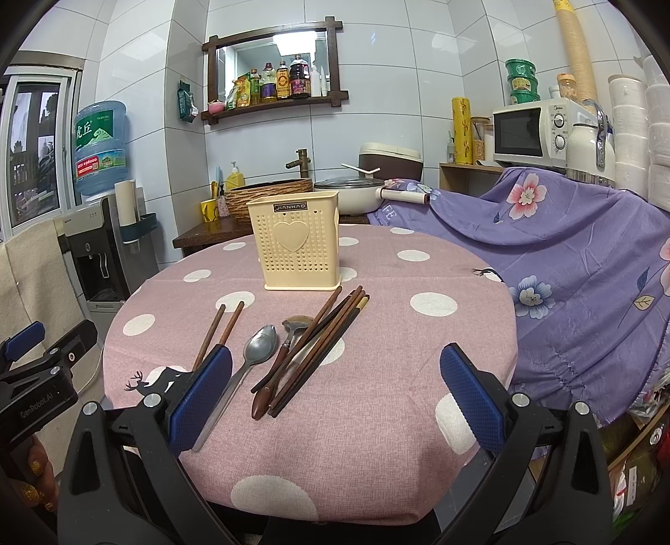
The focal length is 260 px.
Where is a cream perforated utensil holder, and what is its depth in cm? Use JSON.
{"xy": [296, 231], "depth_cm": 39.4}
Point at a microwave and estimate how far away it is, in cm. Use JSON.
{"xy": [531, 133], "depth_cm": 63.2}
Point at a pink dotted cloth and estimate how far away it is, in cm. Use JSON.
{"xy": [373, 439], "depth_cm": 17.8}
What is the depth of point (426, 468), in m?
0.145
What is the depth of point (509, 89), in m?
0.761
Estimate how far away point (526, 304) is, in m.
0.516
